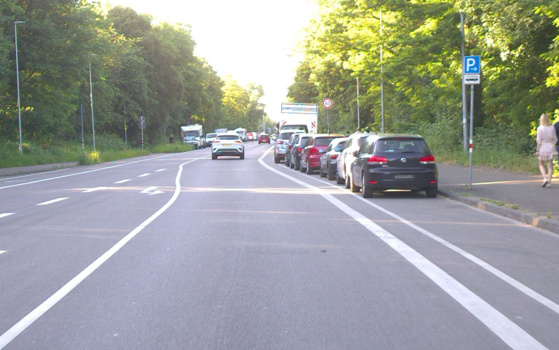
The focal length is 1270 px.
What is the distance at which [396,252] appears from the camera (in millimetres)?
16140

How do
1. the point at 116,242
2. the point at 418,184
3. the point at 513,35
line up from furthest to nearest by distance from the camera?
the point at 513,35
the point at 418,184
the point at 116,242

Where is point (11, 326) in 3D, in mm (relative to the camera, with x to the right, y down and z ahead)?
(-2119, 1183, 10024)

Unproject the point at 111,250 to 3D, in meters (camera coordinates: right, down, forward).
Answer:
(-2.17, 0.97, 16.42)

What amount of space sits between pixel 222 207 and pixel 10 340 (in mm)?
15903

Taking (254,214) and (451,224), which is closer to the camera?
(451,224)

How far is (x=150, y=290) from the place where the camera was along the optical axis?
12.3m

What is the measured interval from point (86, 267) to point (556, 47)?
1036 inches

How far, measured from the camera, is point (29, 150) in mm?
74153

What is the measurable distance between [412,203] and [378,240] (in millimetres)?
8884

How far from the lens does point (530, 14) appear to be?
3687 cm

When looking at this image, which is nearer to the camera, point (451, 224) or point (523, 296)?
point (523, 296)

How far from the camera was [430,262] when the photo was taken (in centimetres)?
1497

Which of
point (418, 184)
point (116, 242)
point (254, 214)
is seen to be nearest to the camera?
point (116, 242)

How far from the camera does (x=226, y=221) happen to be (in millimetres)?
21447

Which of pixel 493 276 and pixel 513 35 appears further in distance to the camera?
pixel 513 35

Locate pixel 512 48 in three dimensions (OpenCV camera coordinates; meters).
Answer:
(7.19, -3.86, 39.01)

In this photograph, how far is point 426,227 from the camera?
66.2ft

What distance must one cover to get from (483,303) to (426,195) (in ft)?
59.6

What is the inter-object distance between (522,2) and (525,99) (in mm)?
10691

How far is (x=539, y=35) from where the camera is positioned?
36895mm

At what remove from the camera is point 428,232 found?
1946cm

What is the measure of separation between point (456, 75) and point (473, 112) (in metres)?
3.34
